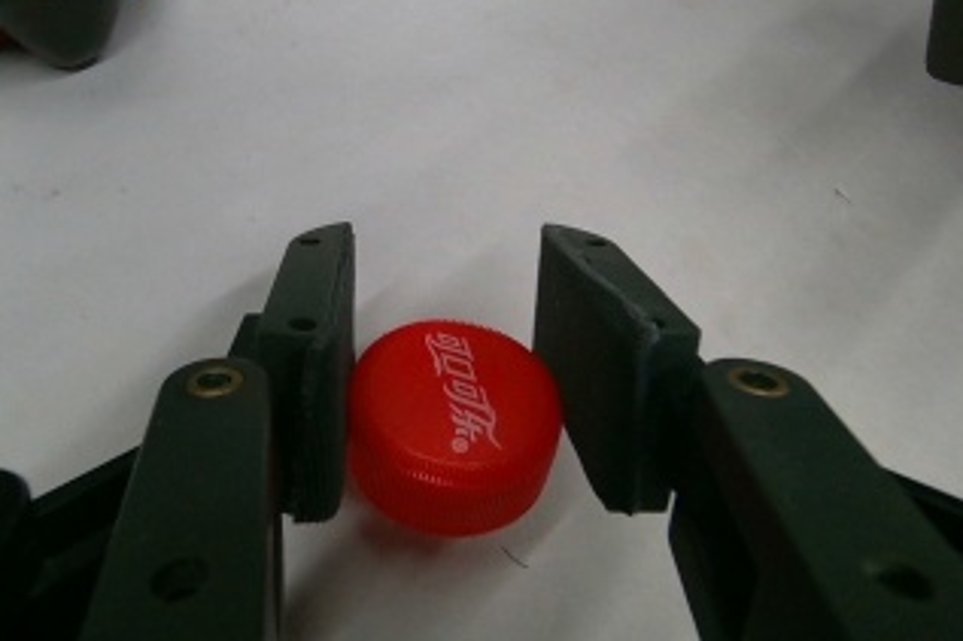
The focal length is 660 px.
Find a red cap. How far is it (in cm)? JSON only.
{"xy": [457, 414], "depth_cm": 7.9}
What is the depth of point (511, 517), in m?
0.080
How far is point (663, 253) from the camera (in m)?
0.137
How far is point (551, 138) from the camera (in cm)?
14.7
